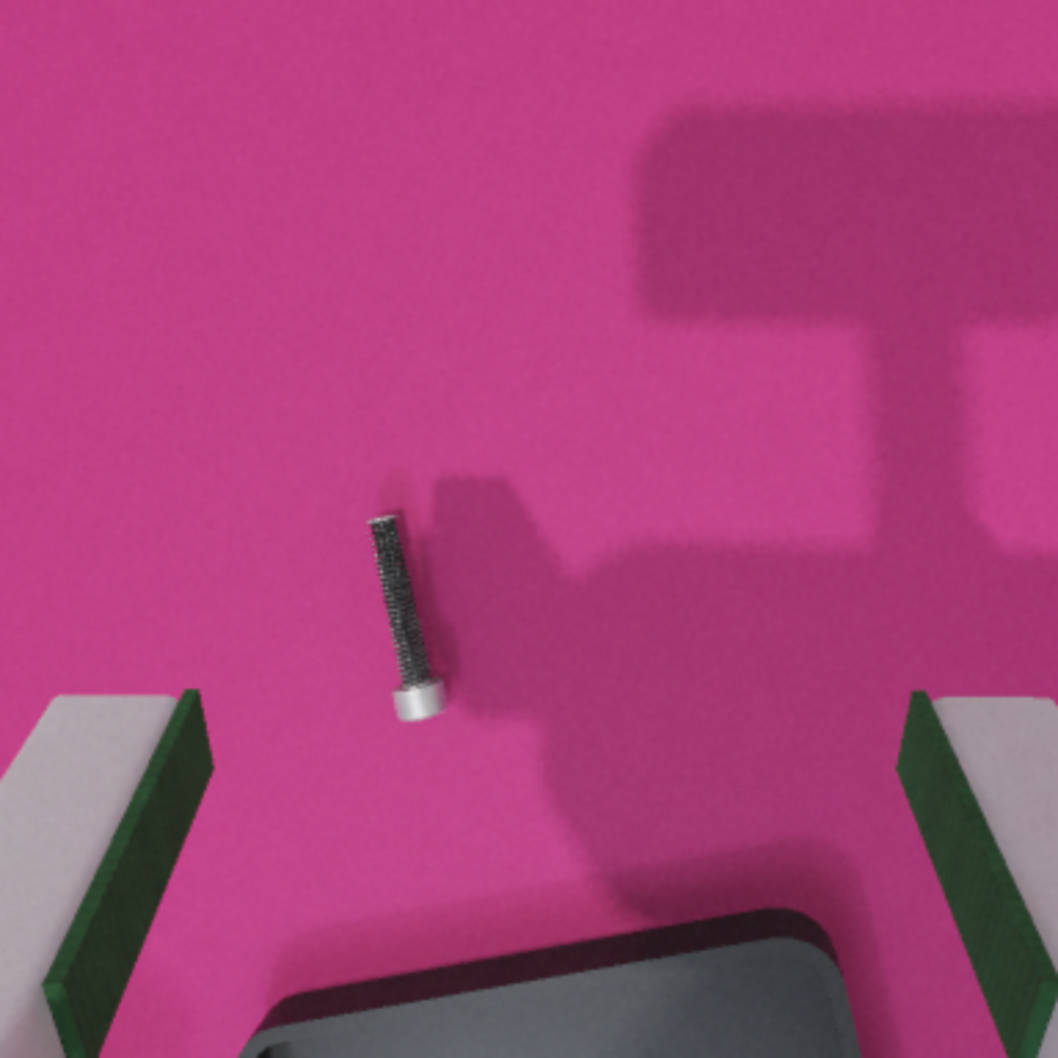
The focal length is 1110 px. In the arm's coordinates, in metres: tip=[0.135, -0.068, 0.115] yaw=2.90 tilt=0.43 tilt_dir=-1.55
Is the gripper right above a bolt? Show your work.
Bolt: pixel (406, 629)
Spot straight below the gripper: (622, 573)
Offset right in the image ~ -0.039 m
Offset up in the image ~ -0.011 m
Image right, in the arm's axes = (cos(yaw), sin(yaw)) = (cos(2.90), sin(2.90)) = (-0.971, 0.239)
Image up, in the arm's axes = (-sin(yaw), cos(yaw)) = (-0.239, -0.971)
Move = offset right * image right + offset up * image up = -0.039 * (-0.971, 0.239) + (-0.011) * (-0.239, -0.971) = (0.040, 0.001) m
Target = tip + move = (0.135, -0.068) + (0.040, 0.001) = (0.175, -0.067) m
Distance to move = sqrt(0.040**2 + 0.001**2) = 0.040 m
Lined up (within 0.02 m)? 0.040 >= 0.02, so no
